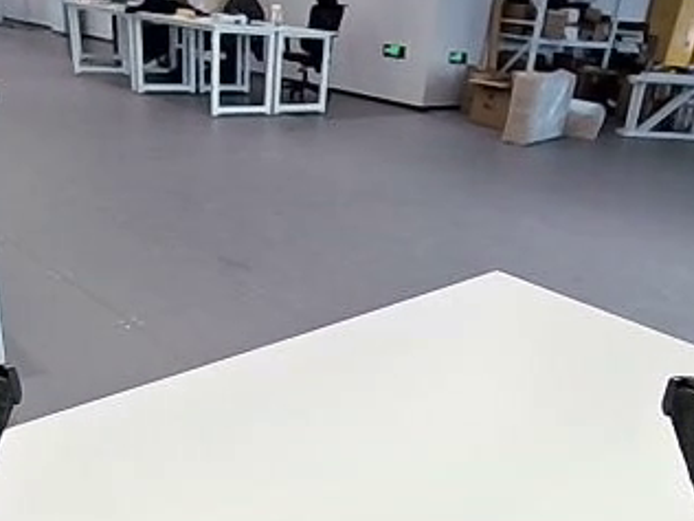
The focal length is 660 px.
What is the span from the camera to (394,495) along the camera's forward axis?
0.35 meters

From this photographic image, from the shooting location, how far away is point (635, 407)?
45.9cm

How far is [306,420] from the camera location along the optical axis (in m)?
0.41

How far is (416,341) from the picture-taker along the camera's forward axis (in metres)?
0.52

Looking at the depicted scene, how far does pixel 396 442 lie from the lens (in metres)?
0.39

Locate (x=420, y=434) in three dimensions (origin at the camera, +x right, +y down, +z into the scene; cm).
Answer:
(4.6, 10.9, 40.7)

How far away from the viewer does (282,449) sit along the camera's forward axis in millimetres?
380

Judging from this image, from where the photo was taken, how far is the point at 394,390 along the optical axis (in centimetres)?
45.3

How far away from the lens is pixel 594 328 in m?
0.58

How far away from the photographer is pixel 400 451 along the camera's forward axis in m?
0.39
